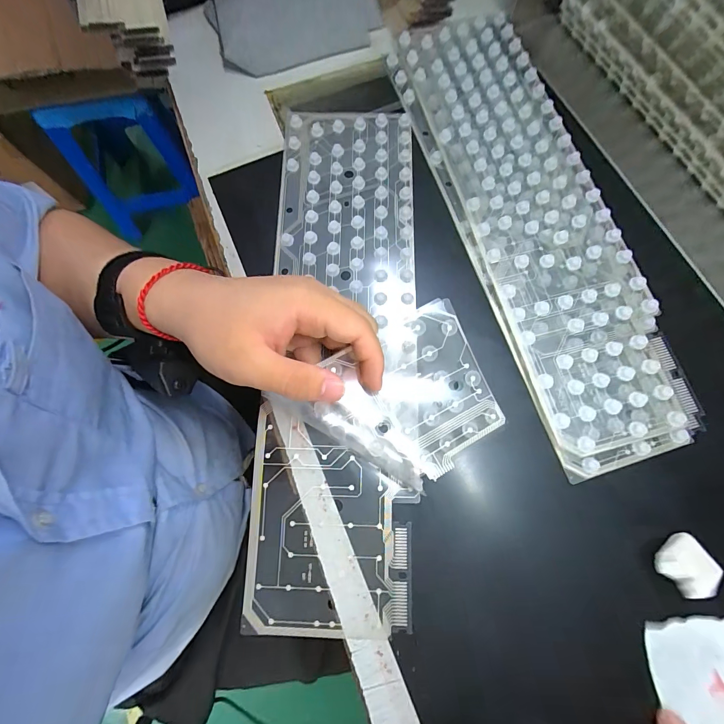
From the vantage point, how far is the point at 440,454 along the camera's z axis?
0.224 m

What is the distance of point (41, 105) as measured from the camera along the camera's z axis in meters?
0.808

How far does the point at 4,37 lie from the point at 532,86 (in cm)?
82.6

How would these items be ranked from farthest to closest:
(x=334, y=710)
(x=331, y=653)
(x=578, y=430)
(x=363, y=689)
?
(x=334, y=710)
(x=331, y=653)
(x=578, y=430)
(x=363, y=689)

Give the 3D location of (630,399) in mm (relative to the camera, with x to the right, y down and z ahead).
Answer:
(189, 26, 252)

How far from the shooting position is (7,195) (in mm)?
266

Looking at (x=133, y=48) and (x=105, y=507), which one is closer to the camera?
(x=105, y=507)

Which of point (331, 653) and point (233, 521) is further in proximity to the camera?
point (331, 653)

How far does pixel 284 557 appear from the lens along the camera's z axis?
227 mm

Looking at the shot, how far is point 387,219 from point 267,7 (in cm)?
28.6

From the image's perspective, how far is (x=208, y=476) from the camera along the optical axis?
0.343 m

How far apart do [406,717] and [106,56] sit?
0.892m

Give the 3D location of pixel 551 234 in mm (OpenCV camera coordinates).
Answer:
(153, -103, 285)

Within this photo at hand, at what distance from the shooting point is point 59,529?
0.632ft

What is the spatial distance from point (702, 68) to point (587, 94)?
0.104 m

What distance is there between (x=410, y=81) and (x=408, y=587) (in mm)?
418

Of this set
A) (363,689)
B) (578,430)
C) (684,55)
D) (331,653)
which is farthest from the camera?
(331,653)

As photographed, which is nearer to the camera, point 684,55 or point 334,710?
point 684,55

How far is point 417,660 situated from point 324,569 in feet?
0.721

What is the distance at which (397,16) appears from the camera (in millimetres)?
367

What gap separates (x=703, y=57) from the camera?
10.41 inches

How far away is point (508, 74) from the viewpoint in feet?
1.083

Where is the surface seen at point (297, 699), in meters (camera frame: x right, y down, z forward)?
(-0.196, 1.020, 1.079)
